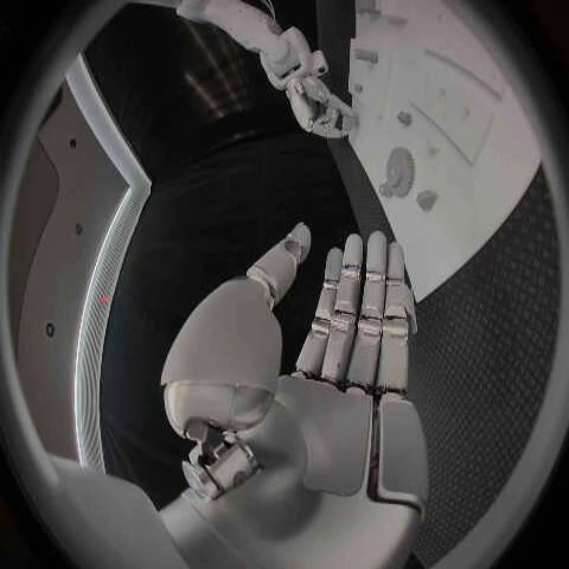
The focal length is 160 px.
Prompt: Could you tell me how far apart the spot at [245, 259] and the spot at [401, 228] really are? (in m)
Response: approximately 0.694 metres

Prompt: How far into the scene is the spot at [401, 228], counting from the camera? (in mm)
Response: approximately 224 millimetres

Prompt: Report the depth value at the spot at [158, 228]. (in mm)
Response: approximately 1032 millimetres

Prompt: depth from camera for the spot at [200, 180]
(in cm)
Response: approximately 120.0 centimetres

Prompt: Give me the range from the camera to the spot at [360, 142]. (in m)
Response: approximately 0.300 metres

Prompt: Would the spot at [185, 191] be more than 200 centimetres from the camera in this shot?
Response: nope

